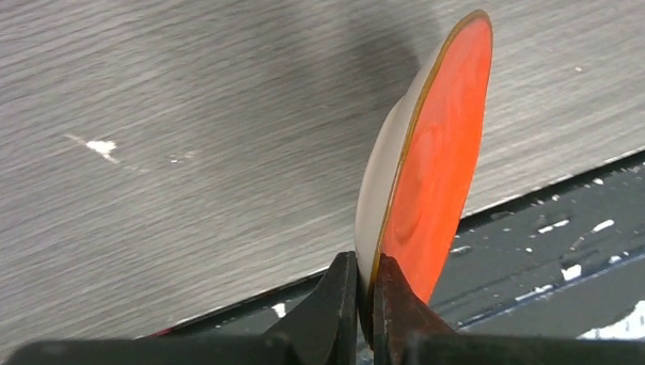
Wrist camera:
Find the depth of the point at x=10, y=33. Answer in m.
0.206
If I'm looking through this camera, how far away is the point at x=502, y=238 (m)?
0.256
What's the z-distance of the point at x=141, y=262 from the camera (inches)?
9.5
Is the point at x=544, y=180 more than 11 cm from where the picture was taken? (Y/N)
Y.
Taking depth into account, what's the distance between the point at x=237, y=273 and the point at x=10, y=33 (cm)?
14.3
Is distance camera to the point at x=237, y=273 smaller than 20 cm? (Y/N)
N.
